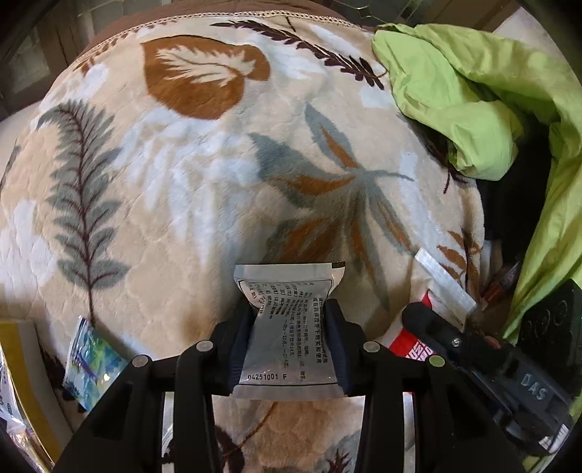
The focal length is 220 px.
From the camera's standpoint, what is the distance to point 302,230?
0.450 ft

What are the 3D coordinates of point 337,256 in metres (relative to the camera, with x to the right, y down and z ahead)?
(0.031, 0.006, 0.143)

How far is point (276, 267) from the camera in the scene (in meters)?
0.12

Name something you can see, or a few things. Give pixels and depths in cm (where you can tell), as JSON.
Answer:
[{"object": "plush leaf-print blanket", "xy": [203, 174], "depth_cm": 12.4}, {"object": "crumpled lime-green cloth", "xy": [473, 109]}, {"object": "silver foil sachet", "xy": [287, 328], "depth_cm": 10.2}, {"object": "small blue-green packet", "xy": [91, 360]}]

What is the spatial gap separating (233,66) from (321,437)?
0.30 metres

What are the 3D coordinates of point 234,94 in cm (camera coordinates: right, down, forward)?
(-4.1, -11.4, 13.7)

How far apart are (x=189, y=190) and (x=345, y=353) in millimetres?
117

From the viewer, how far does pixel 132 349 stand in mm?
96

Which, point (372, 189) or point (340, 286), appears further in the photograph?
point (372, 189)

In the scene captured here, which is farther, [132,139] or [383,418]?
[132,139]

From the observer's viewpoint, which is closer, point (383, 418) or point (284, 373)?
point (383, 418)

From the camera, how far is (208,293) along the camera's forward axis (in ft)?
0.37

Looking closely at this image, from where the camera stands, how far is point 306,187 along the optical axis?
0.14 meters

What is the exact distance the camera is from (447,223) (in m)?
0.18

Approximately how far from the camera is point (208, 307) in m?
0.11

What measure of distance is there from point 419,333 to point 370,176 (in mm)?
121

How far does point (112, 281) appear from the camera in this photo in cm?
10.0

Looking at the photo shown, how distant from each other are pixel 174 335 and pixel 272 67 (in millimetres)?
224
